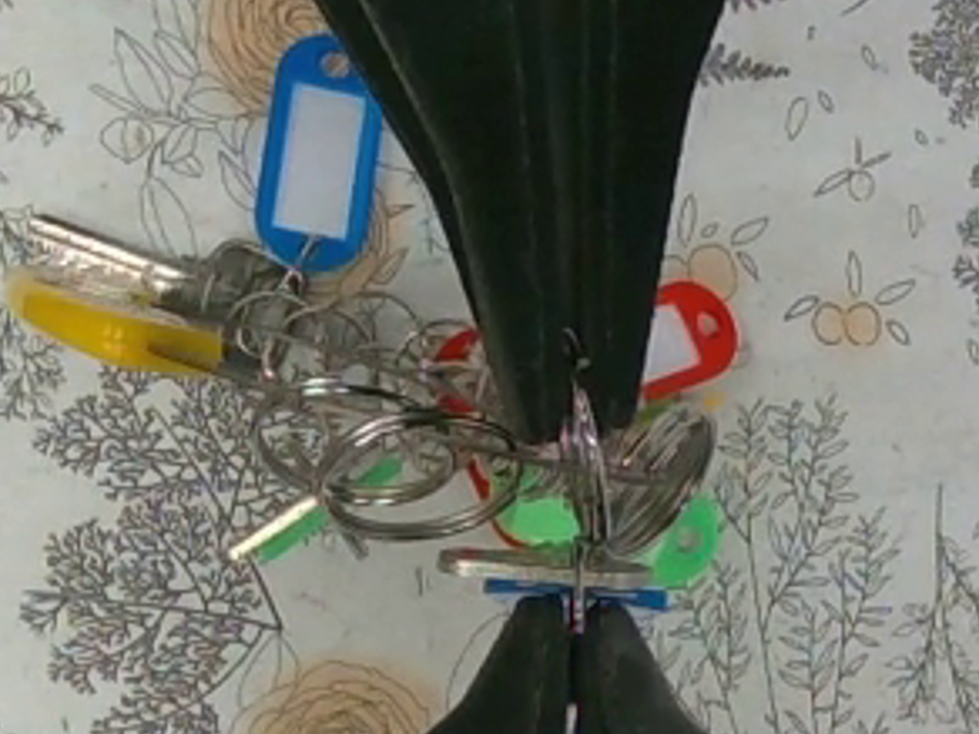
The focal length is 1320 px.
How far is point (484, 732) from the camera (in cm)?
10.1
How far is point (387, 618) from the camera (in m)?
0.263
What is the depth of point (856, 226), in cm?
29.3
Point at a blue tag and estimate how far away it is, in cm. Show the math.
Location: (313, 182)
Endpoints: (267, 146), (376, 163)
Size in pixels = √((376 - 267)² + (163 - 146)²) = 110 px
True size ≈ 2.1 cm
Distance = focal length · true size / size in pixels = 1320 · 2.1 / 110 = 25.2 cm
